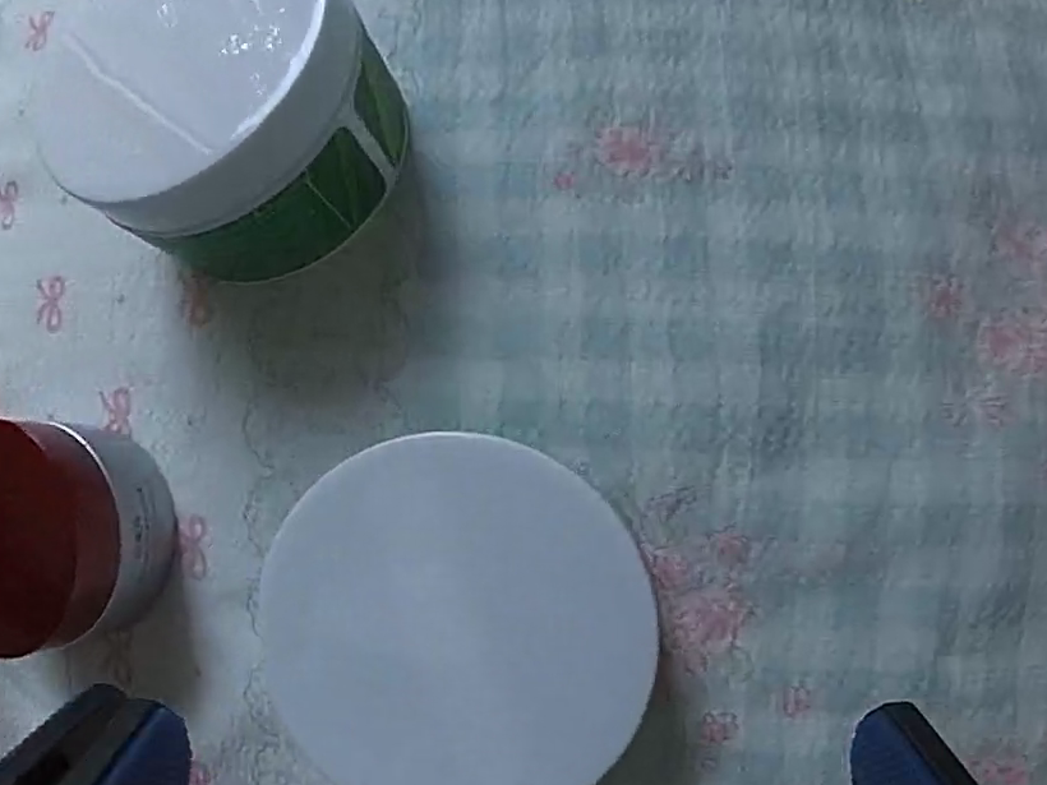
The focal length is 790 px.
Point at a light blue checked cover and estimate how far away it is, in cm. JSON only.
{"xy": [886, 181], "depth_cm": 15.0}
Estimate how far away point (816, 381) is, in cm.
15.3
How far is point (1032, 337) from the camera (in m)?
0.144
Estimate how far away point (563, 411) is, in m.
0.161
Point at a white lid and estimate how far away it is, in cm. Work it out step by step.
Pixel: (453, 596)
Edges: (259, 631), (656, 631)
Size in the image = 656 - 259 = 397 px
Real size ≈ 6.7 cm
Distance from the camera = focal length × real size / size in the image = 790 × 6.7 / 397 = 13.3 cm
